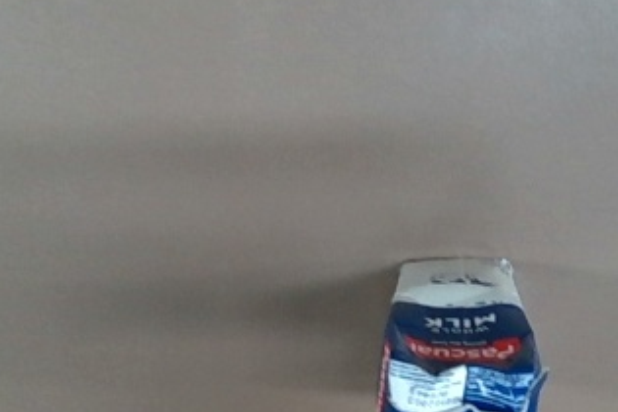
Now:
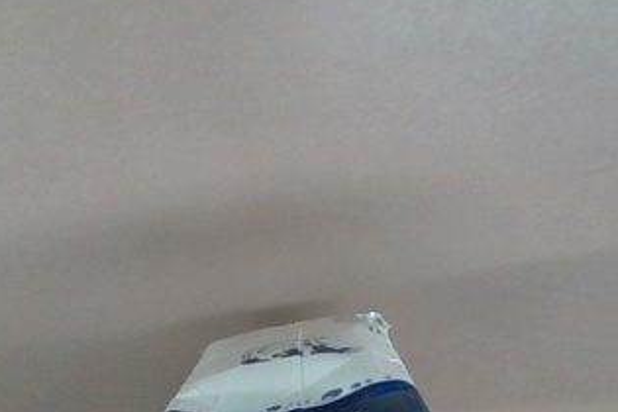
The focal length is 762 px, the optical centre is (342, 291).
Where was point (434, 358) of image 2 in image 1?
hidden
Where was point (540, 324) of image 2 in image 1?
[535, 322]
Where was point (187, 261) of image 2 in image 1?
[263, 224]
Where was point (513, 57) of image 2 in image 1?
[551, 109]
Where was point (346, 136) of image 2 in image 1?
[407, 147]
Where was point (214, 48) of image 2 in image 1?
[315, 60]
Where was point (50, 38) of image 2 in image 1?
[186, 29]
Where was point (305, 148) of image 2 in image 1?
[373, 151]
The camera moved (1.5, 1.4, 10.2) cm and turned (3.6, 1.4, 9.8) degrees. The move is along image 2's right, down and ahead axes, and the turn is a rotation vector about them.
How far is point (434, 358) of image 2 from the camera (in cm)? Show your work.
Match in image 1: hidden, so can't triangulate
Depth ≈ 42.7 cm
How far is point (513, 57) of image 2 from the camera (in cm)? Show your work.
Match in image 1: (551, 109)
Lens distortion: small
With the camera's turn undone = (551, 109) rotated by (-3.6, -1.4, -9.8) degrees = (499, 129)
Disparity in y = 129 − 57 = 72 px
Pixels from centre = 129 − 291 = -162 px
Depth = (focal length × move down − pixels from centre × move ahead) / disparity = (762 × 1.4 − (-162) × 10.2) / 72 = (1066.8 − (-1652.4)) / 72 = 2719.2 / 72 = 37.8 cm
